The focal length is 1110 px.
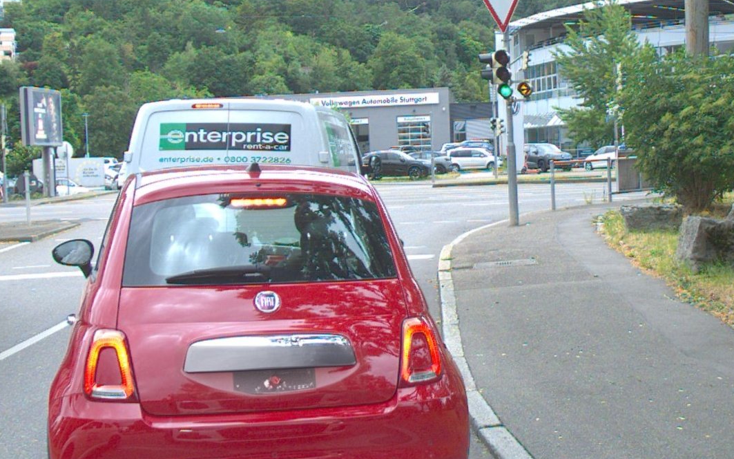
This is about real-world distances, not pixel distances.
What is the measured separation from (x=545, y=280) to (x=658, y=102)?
7.42 m

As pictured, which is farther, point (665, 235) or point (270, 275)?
point (665, 235)

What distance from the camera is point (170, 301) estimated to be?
4.17 m

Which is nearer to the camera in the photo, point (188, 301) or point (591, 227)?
point (188, 301)

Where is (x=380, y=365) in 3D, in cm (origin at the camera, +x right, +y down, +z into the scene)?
(5, 48, 415)

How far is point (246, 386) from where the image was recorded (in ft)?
13.0

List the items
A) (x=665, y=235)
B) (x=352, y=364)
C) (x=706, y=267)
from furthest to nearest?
1. (x=665, y=235)
2. (x=706, y=267)
3. (x=352, y=364)

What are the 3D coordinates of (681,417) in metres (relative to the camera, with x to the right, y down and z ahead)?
(1.74, 0.99, 6.13)

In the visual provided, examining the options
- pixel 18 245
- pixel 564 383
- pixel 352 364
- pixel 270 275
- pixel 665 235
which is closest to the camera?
pixel 352 364

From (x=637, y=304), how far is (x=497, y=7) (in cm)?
1062

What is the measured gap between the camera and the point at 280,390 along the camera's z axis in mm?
4025

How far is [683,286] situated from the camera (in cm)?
1053

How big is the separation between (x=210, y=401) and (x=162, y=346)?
0.90 ft

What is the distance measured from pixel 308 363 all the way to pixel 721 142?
15147 mm

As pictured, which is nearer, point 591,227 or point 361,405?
point 361,405

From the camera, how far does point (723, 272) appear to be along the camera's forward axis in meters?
10.8

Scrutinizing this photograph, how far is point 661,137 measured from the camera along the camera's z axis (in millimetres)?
18011

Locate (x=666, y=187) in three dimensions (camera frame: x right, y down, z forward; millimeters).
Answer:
(4988, -655, 18271)

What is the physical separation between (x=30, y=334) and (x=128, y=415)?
656cm

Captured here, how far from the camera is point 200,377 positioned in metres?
4.04

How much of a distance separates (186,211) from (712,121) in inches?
555

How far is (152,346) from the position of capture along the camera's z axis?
409 centimetres

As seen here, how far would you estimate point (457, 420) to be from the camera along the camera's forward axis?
417 cm
